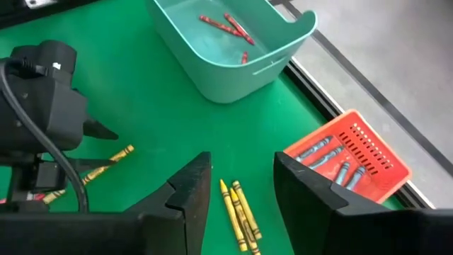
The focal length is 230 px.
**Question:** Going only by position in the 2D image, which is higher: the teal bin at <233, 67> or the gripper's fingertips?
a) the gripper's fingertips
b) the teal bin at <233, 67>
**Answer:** b

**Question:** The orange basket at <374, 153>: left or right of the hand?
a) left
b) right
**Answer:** b

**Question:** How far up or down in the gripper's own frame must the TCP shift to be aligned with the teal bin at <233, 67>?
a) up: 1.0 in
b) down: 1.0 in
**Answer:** a

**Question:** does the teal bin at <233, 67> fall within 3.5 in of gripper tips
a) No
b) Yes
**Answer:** a

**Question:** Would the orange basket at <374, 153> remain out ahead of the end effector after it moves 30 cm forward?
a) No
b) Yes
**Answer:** a

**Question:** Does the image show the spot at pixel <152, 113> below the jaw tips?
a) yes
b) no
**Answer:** b

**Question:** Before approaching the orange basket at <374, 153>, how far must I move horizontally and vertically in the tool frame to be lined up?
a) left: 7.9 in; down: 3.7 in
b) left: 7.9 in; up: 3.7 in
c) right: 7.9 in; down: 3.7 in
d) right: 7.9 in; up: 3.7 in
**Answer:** c

